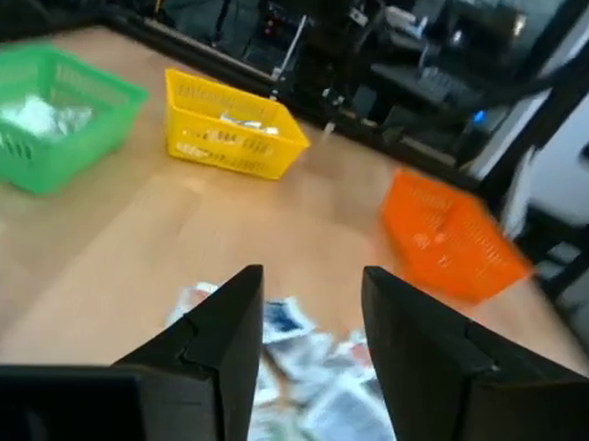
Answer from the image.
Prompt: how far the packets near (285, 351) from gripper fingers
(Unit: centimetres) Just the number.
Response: 17.7

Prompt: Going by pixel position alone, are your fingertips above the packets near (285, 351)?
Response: yes

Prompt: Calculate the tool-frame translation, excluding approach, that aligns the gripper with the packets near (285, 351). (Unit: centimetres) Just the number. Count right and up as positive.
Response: (0.4, -12.2)

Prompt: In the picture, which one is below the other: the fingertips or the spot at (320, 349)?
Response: the spot at (320, 349)

